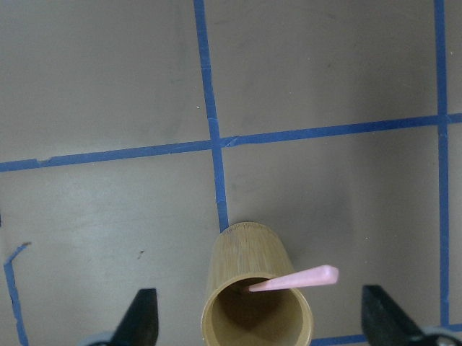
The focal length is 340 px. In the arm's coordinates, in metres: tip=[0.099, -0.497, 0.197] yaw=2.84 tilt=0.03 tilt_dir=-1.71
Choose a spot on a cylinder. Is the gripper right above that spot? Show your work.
Cylinder: at (249, 255)
Spot straight below the gripper: (245, 211)
Gap right in the picture ≈ 0.000 m
Gap up in the picture ≈ -0.017 m
Picture right, in the arm's axes = (cos(yaw), sin(yaw)) = (cos(2.84), sin(2.84)) = (-0.955, 0.297)
Picture up, in the arm's axes = (-sin(yaw), cos(yaw)) = (-0.297, -0.955)
Move = gap right × picture right + gap up × picture up = 0.000 × (-0.955, 0.297) + (-0.017) × (-0.297, -0.955) = (0.005, 0.016) m
Goal = tip + move = (0.099, -0.497) + (0.005, 0.016) = (0.104, -0.481) m
Length of the move = √(0.005² + 0.016²) = 0.017 m
Lined up (within 0.02 m)? 0.017 < 0.02, so yes
